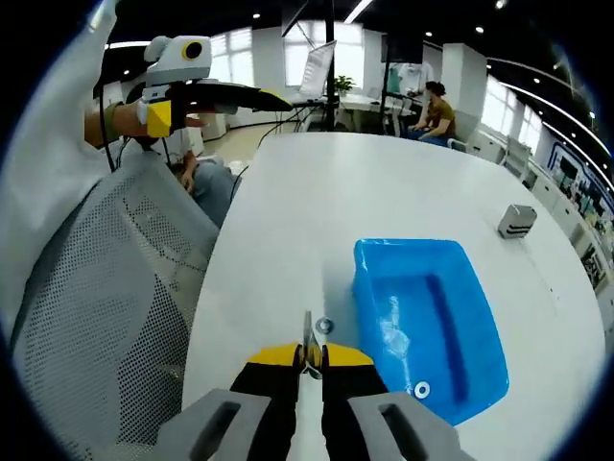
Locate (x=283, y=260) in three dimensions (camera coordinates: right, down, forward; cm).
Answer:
(-3.0, 1.7, 23.0)

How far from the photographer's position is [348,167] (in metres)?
0.401

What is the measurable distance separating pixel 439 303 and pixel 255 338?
19.0cm

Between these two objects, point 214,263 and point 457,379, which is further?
point 214,263

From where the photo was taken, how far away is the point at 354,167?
0.403m

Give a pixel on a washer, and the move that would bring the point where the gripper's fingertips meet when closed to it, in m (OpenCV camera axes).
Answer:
(325, 327), offset (0.011, 0.013, 0.048)

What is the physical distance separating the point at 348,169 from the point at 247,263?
0.289m

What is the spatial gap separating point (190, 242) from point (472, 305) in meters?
0.324

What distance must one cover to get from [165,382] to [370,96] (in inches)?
151.45

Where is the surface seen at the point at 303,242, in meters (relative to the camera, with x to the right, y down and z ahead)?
(-0.007, -0.004, 0.250)

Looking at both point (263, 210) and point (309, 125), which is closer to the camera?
point (263, 210)

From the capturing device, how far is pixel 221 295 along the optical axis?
19.7 cm

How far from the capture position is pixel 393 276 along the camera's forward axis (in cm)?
20.4

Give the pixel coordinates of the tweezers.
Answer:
(307,335)

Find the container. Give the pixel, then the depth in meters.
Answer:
(427,322), 0.168 meters

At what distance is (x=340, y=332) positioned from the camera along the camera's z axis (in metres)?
0.171

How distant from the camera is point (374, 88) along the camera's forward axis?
2.534 meters

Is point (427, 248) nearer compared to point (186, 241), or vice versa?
point (427, 248)

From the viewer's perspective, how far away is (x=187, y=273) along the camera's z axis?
21.6 cm

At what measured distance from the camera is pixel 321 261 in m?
0.229
